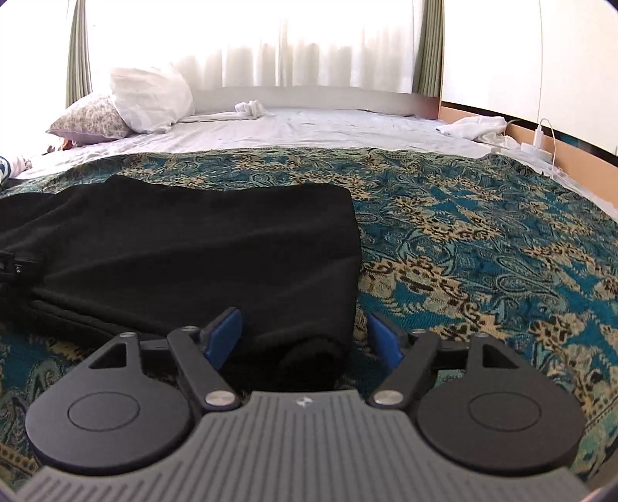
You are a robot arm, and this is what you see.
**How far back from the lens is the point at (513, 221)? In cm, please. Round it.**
30 centimeters.

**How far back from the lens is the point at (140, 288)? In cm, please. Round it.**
16 centimeters.

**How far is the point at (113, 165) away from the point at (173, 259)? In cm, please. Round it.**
45 centimeters.

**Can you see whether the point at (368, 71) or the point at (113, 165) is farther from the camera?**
The point at (368, 71).

